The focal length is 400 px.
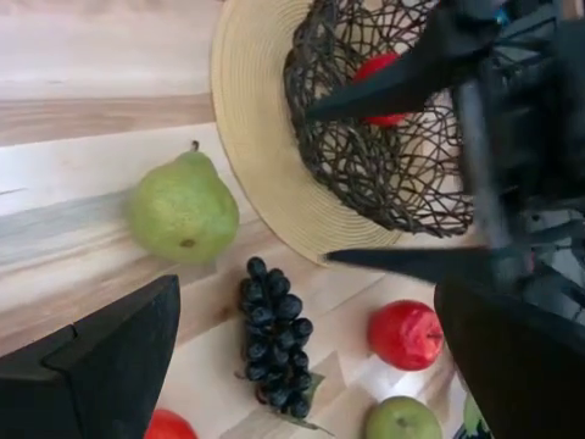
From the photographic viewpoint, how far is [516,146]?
17.8cm

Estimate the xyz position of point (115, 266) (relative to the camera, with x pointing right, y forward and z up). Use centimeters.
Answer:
(-13.3, 28.7, -3.5)

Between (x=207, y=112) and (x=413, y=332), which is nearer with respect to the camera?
(x=207, y=112)

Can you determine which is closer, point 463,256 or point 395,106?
point 463,256

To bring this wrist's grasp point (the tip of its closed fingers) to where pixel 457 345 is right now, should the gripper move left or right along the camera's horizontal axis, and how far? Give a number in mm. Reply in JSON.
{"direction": "right", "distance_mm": 36}

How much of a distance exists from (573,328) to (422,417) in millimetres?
417

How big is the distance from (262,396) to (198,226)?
175 millimetres

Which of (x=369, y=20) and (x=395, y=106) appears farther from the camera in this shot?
(x=369, y=20)

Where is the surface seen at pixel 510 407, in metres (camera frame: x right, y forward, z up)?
(0.043, 0.079, -0.037)

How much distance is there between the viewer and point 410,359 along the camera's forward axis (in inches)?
17.17

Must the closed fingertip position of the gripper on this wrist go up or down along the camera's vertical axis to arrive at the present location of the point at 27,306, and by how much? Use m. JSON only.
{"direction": "down", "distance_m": 0.037}

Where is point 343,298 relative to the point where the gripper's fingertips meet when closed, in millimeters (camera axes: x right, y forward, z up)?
(53, 348, -70)

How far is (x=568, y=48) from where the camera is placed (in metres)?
0.138

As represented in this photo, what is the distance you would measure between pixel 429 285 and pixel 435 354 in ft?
0.514

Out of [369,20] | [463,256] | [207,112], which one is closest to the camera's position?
[463,256]

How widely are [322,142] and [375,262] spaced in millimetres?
263

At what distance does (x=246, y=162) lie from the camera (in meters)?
0.383

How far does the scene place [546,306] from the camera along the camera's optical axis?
0.544 feet

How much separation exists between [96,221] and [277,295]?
158mm

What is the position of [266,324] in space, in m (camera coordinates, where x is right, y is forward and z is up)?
(-0.023, 0.340, -0.091)

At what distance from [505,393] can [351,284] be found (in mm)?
394

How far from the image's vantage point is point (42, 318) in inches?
9.87

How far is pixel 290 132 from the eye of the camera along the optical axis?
0.428m

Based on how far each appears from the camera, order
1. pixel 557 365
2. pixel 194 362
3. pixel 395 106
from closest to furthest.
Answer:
pixel 557 365, pixel 395 106, pixel 194 362

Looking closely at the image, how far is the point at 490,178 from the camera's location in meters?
0.191

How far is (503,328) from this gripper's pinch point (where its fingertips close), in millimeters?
48

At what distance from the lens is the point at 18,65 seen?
10.21 inches
